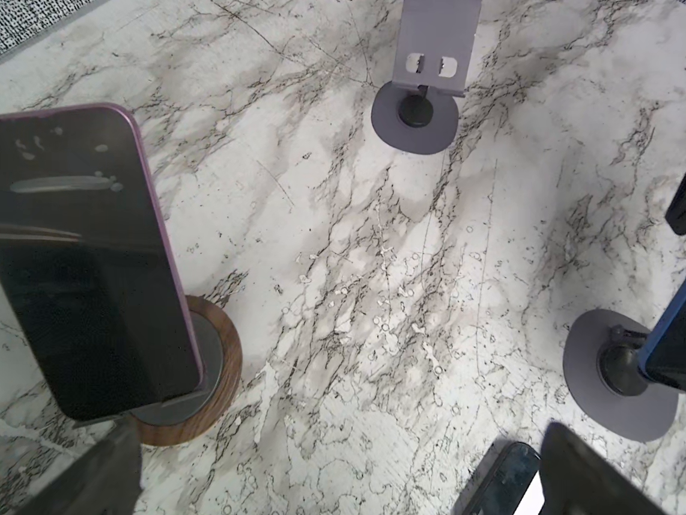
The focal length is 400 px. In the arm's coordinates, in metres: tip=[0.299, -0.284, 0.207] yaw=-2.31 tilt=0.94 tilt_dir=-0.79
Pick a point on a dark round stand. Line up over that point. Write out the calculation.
Dark round stand: at (631, 404)
Spot straight below the gripper: (317, 433)
Error right in the picture ≈ 0.222 m
Error up in the picture ≈ 0.016 m
Picture right, in the arm's axes = (cos(yaw), sin(yaw)) = (cos(-2.31), sin(-2.31)) = (-0.674, -0.739)
Picture up, in the arm's axes = (-sin(yaw), cos(yaw)) = (0.739, -0.674)
Move = error right · picture right + error up · picture up = 0.222 · (-0.674, -0.739) + 0.016 · (0.739, -0.674) = (-0.138, -0.175) m
Goal = tip + move = (0.299, -0.284) + (-0.138, -0.175) = (0.161, -0.459) m
Length of the move = √((-0.138)² + (-0.175)²) = 0.223 m
Lined up before moving (within 0.02 m)? 0.223 ≥ 0.02, so no
